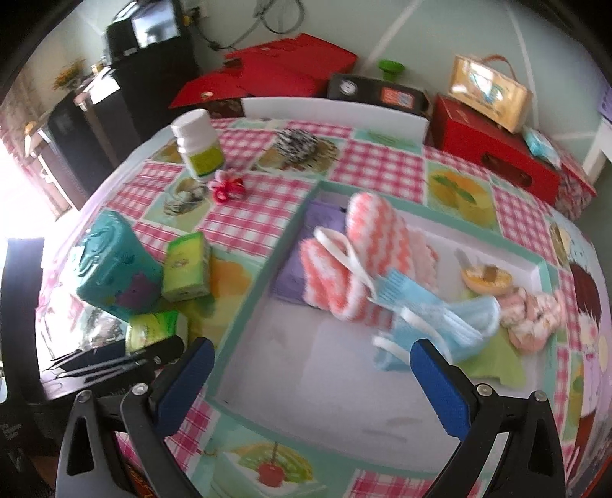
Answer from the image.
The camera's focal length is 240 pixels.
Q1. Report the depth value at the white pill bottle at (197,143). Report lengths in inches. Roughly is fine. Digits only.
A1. 10

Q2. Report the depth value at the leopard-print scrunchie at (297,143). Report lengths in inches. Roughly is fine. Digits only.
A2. 11

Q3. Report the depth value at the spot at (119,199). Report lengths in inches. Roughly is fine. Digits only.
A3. 12

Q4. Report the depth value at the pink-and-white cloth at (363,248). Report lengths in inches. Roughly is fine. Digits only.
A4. 6

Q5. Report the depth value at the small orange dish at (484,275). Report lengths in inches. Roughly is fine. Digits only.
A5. 7

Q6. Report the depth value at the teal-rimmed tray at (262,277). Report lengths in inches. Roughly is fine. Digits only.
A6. 7

